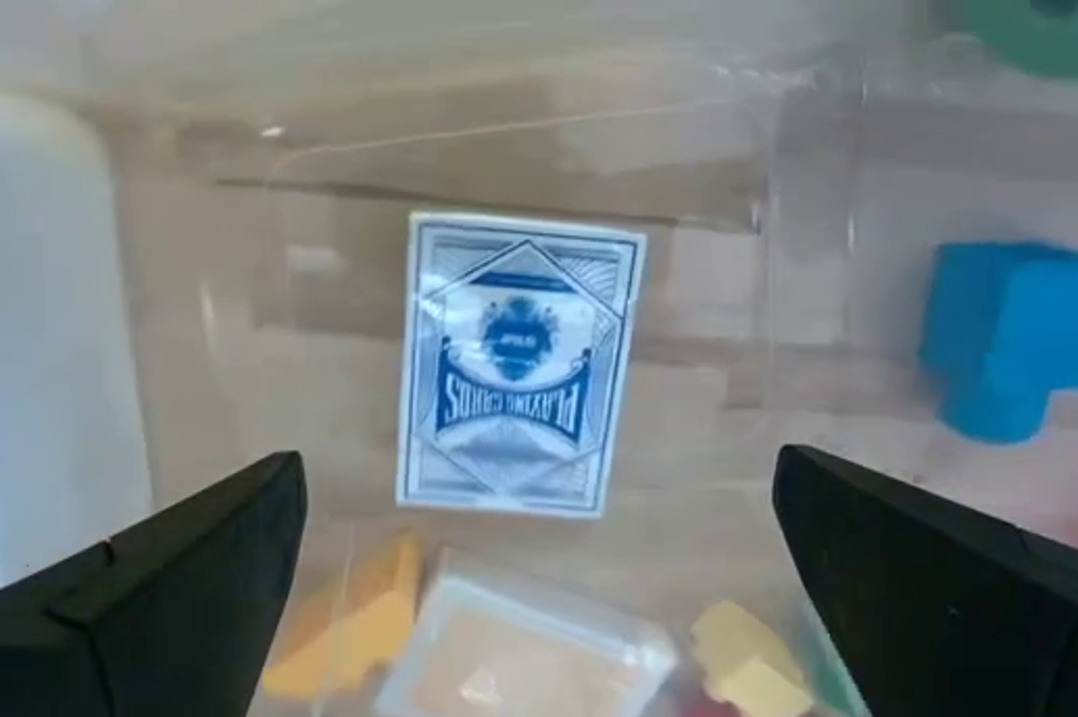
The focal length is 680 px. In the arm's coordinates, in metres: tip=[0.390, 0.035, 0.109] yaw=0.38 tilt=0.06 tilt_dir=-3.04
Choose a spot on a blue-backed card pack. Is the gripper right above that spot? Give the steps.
Blue-backed card pack: at (522, 359)
Where the gripper would land: (549, 327)
Error right in the image ≈ -0.008 m
Error up in the image ≈ -0.010 m
Image right, in the arm's axes = (cos(yaw), sin(yaw)) = (cos(0.38), sin(0.38)) = (0.929, 0.371)
Image up, in the arm's axes = (-sin(yaw), cos(yaw)) = (-0.371, 0.929)
Move = error right * image right + error up * image up = -0.008 * (0.929, 0.371) + (-0.010) * (-0.371, 0.929) = (-0.004, -0.012) m
Target = tip + move = (0.390, 0.035) + (-0.004, -0.012) = (0.386, 0.023) m
Distance to move = sqrt((-0.004)^2 + (-0.012)^2) = 0.013 m
Lined up (within 0.02 m)? 0.013 < 0.02, so yes
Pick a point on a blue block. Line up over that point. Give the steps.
Blue block: at (1008, 334)
Where the gripper would land: (549, 327)
Error right in the image ≈ 0.127 m
Error up in the image ≈ 0.001 m
Image right, in the arm's axes = (cos(yaw), sin(yaw)) = (cos(0.38), sin(0.38)) = (0.929, 0.371)
Image up, in the arm's axes = (-sin(yaw), cos(yaw)) = (-0.371, 0.929)
Move = error right * image right + error up * image up = 0.127 * (0.929, 0.371) + 0.001 * (-0.371, 0.929) = (0.118, 0.048) m
Target = tip + move = (0.390, 0.035) + (0.118, 0.048) = (0.508, 0.083) m
Distance to move = sqrt(0.118^2 + 0.048^2) = 0.127 m
Lined up already (within 0.02 m)? 0.127 >= 0.02, so no
